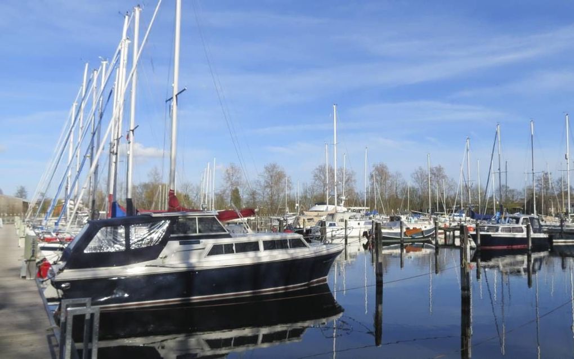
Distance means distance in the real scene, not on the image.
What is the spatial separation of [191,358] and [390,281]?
555 inches

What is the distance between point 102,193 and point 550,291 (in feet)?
137

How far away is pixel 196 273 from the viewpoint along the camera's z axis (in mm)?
17234

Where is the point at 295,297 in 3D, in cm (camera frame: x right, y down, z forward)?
(33, 447, 1956)

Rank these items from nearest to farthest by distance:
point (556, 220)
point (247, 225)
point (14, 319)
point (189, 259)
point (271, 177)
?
point (14, 319)
point (189, 259)
point (247, 225)
point (556, 220)
point (271, 177)

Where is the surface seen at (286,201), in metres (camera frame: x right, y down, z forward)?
(-0.12, 3.24, 75.75)

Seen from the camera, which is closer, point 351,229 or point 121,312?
point 121,312

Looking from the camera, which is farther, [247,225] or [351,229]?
[351,229]

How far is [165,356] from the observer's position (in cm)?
1281

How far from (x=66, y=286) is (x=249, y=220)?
51647 millimetres

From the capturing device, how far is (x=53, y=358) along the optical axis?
9477 mm

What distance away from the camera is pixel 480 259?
34812 mm

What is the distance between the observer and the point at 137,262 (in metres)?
16.4

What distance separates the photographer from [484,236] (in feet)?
131

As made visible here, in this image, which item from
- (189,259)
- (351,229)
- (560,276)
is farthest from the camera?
(351,229)

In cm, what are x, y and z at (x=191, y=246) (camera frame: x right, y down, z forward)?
(-321, 226, 1745)

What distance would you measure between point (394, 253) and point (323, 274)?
63.4 ft

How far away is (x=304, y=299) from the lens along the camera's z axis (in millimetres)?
19453

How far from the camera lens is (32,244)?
62.7 ft

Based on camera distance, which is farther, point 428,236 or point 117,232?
point 428,236

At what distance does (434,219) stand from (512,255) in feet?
50.7

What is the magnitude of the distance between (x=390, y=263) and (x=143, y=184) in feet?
156

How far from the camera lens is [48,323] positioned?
12.0m
